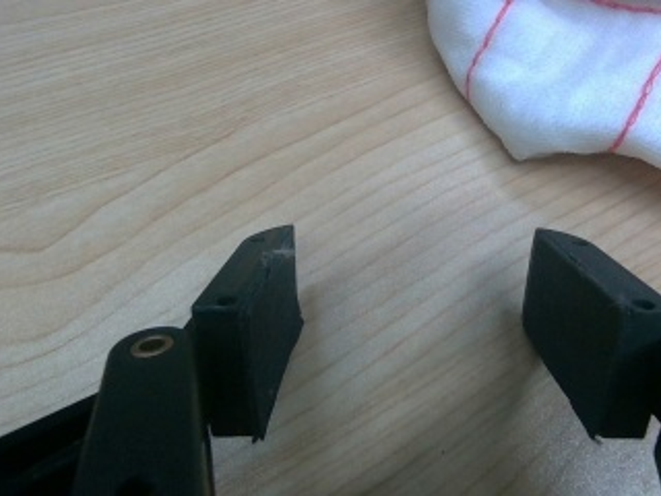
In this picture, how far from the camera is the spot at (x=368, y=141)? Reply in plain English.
As far as I can tell, the spot at (x=368, y=141) is 13.4 cm from the camera.
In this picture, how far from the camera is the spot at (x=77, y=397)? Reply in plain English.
As far as I can tell, the spot at (x=77, y=397) is 10.4 cm from the camera.
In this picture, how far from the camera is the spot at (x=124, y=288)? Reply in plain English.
As far as I can tell, the spot at (x=124, y=288) is 11.6 cm from the camera.
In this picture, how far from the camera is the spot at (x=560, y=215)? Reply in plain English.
As far as I can tell, the spot at (x=560, y=215) is 11.7 cm from the camera.
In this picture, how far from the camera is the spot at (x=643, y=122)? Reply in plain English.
As far as I can tell, the spot at (x=643, y=122) is 10.4 cm from the camera.
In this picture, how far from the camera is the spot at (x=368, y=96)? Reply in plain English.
As far as I can tell, the spot at (x=368, y=96) is 14.3 cm from the camera.
